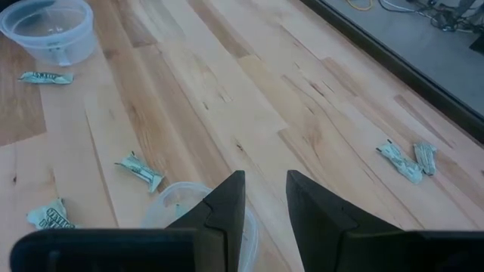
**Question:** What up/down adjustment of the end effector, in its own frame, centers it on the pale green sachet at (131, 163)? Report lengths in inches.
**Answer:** down: 2.4 in

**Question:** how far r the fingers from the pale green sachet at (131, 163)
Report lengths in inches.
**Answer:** ~7.8 in

